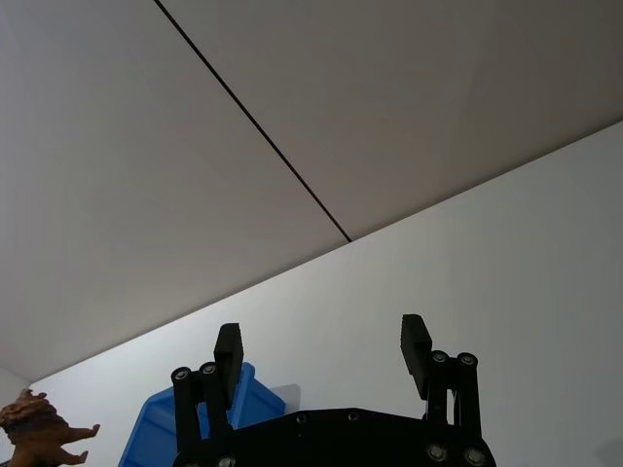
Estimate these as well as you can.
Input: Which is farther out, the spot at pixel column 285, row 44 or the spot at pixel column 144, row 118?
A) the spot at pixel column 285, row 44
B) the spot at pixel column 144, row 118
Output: B)
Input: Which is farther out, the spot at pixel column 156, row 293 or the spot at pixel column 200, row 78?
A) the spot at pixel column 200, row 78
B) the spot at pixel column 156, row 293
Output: B)
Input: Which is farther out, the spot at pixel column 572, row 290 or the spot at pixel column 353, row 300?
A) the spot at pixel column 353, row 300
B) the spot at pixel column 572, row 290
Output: A)
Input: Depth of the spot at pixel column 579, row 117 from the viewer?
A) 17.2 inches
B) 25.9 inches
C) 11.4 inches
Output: A)
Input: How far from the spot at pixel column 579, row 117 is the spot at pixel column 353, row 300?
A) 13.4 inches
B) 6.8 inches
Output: A)
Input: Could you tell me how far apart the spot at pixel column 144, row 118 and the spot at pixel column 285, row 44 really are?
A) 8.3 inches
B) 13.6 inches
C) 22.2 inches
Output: A)
